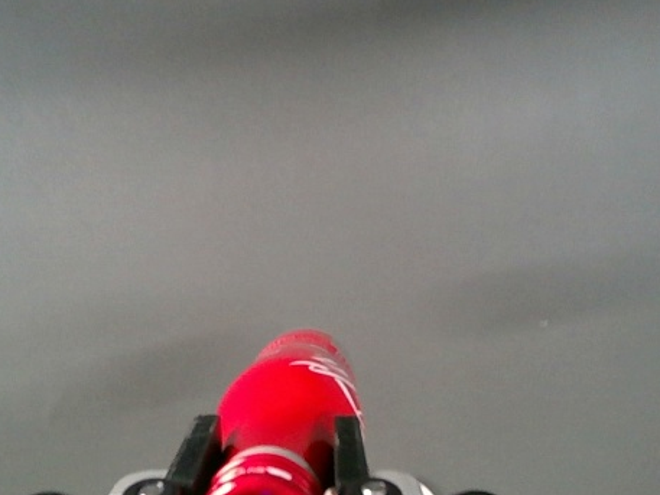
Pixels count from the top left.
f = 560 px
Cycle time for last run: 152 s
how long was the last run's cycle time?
The last run's cycle time was 152 s.
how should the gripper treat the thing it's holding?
Keep a steady, moderate grip on its sides so it doesn't slip or dent.
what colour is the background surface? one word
Grey
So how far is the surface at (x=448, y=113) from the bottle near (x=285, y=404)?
40.3 cm
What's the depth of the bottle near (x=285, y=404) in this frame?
15.5 cm
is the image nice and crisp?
No, it's a bit soft and grainy.
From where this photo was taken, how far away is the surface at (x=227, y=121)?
49.3 cm
